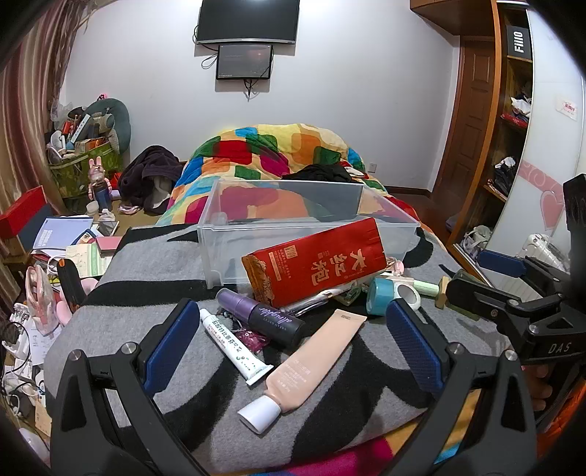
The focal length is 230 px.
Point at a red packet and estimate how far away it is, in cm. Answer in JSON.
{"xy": [314, 266], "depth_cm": 21.0}
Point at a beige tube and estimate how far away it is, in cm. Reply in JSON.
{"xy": [311, 359], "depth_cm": 15.6}
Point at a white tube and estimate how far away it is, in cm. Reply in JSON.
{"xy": [235, 342], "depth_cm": 16.3}
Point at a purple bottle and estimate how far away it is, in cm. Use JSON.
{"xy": [264, 316], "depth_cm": 17.7}
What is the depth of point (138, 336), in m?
0.157
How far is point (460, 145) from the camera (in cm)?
166.8
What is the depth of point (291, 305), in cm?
20.3
